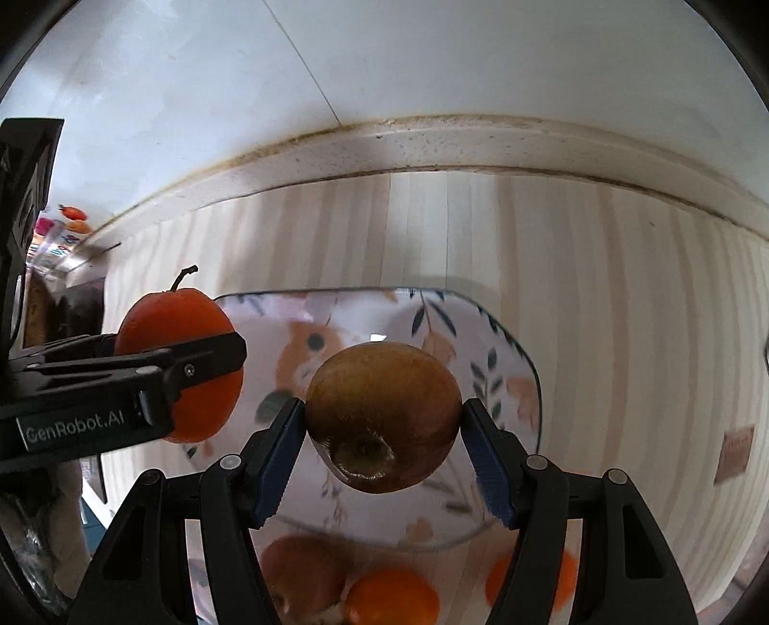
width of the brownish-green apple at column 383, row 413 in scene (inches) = 2.1
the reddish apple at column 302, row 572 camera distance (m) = 0.137
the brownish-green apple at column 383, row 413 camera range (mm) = 87
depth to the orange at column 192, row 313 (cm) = 12.1
